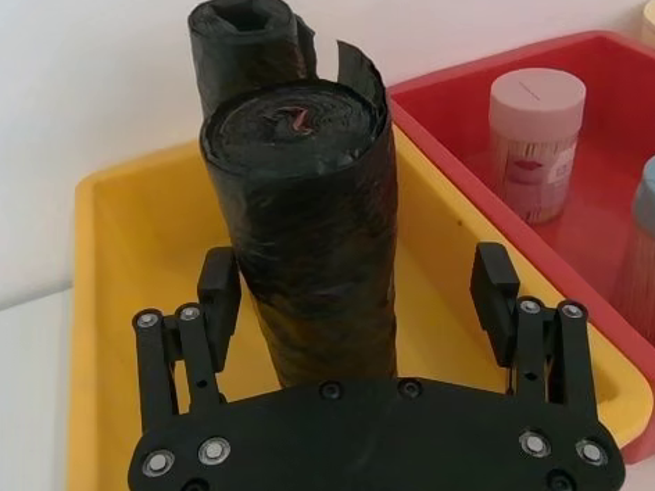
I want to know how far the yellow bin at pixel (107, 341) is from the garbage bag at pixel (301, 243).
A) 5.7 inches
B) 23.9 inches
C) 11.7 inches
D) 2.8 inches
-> A) 5.7 inches
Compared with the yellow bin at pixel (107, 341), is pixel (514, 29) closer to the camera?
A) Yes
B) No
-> B) No
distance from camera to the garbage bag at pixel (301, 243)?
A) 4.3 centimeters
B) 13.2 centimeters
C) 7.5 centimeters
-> B) 13.2 centimeters
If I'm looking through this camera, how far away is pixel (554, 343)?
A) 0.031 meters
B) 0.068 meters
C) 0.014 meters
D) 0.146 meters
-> D) 0.146 meters
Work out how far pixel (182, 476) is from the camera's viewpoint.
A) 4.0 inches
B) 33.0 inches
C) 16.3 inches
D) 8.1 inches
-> A) 4.0 inches
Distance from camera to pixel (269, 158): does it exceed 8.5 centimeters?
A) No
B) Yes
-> B) Yes
